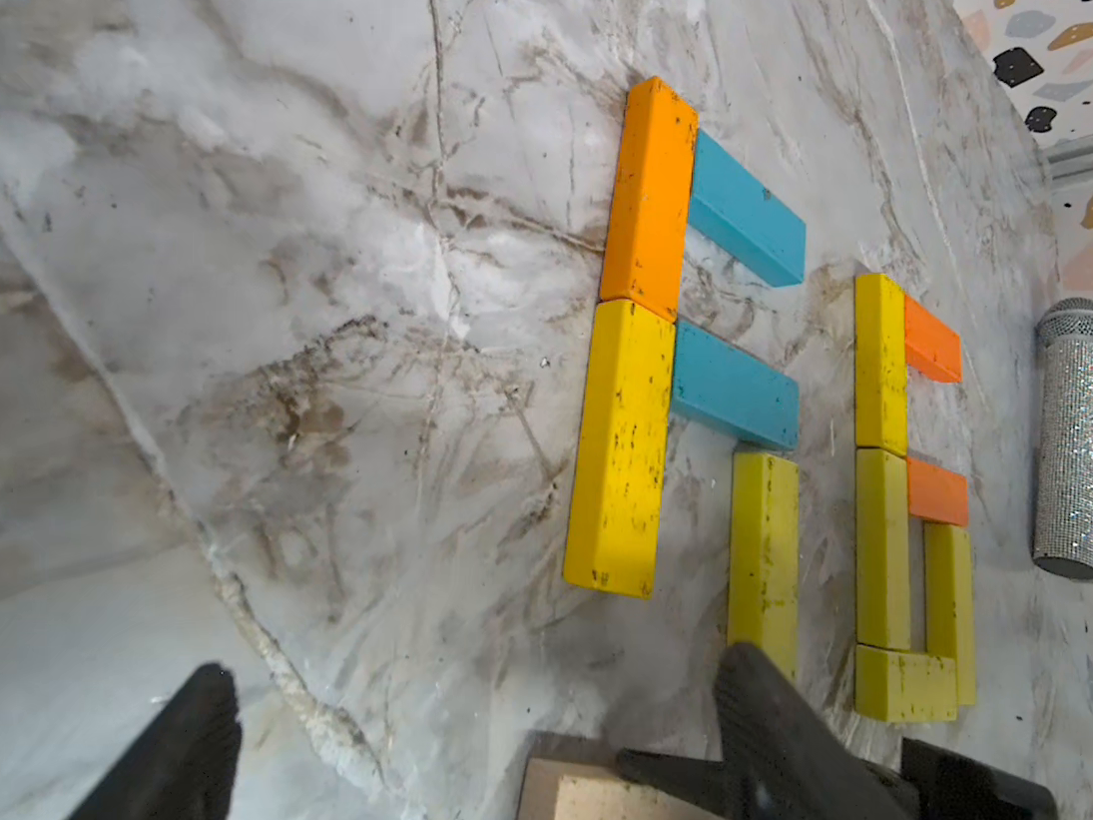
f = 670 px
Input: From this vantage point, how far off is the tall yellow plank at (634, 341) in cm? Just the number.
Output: 23.2
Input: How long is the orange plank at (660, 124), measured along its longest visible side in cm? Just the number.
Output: 8.6
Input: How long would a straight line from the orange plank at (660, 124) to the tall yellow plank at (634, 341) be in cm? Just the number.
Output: 8.3
